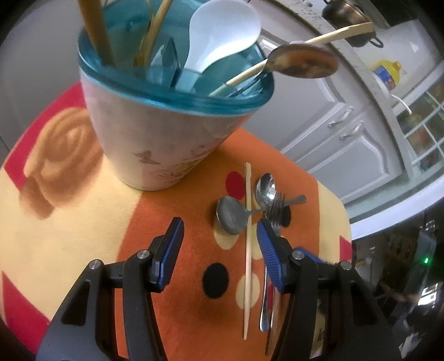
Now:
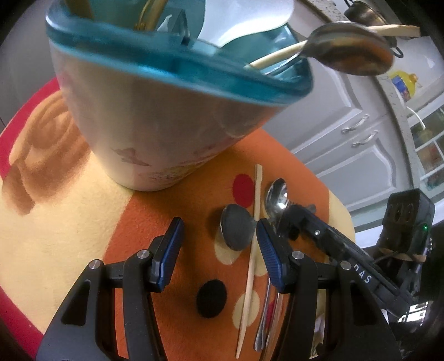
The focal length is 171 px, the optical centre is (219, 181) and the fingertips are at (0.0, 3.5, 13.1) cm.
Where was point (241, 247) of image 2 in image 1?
[236, 231]
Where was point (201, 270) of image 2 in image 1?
[203, 256]
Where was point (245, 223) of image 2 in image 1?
[239, 212]
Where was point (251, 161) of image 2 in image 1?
[240, 160]
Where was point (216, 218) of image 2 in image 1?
[213, 209]
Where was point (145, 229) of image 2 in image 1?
[154, 222]
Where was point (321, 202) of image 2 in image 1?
[310, 193]
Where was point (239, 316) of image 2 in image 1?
[242, 296]
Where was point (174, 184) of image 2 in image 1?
[177, 182]
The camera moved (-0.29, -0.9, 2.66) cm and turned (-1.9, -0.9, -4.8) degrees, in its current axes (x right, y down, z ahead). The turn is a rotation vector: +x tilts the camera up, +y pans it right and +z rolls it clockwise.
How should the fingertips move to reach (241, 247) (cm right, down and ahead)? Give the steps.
In image 1: (236, 231)
Lens distortion: small
Corrected for the turn = (236, 231) rotated by (1.9, 0.9, 4.8) degrees = (235, 226)
Shift in y = 226 - 247 = -21 px
Pixels from centre = 226 - 181 = 45 px
Depth = (focal length * move down - pixels from centre * move ahead) / shift = (171 * (-0.9) - 45 * 2.66) / (-21) = (-153.9 - 119.7) / (-21) = -273.6 / (-21) = 13.0 cm
Right of the camera: about 1.7 cm
Down from the camera: about 5.3 cm
From the fingertips = (right, down, depth) - fingertips = (1.7, 5.3, 13.0) - (0.0, 3.5, 13.1) = (1.7, 1.8, -0.1) cm
Between the fingers? maybe
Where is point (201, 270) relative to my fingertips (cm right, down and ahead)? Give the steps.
In image 1: (203, 256)
Lens distortion: too large to triangulate
Depth by eye: about 12.1 cm
Right of the camera: about -1.4 cm
Down from the camera: about 7.0 cm
From the fingertips = (right, down, depth) - fingertips = (-1.4, 7.0, 12.1) - (0.0, 3.5, 13.1) = (-1.4, 3.5, -1.0) cm
Between the fingers? no
